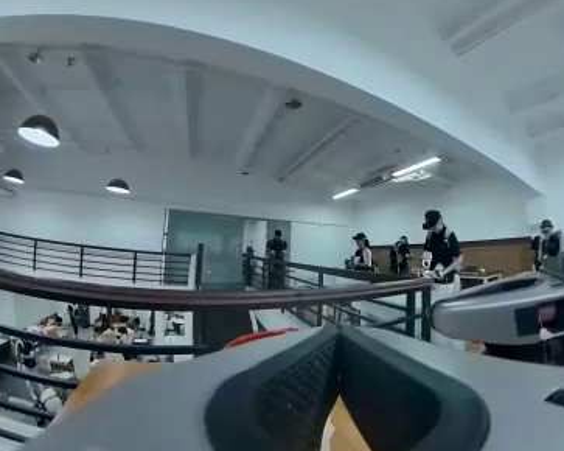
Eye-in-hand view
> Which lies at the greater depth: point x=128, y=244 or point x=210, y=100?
Point x=128, y=244
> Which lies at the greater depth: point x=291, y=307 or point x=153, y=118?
Point x=153, y=118
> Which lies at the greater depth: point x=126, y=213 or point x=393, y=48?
Point x=126, y=213
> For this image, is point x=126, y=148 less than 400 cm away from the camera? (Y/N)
N
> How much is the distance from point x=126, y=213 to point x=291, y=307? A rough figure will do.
About 666 cm
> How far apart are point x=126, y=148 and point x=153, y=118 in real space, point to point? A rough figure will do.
About 194 cm
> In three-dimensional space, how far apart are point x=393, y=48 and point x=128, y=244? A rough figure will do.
About 710 cm
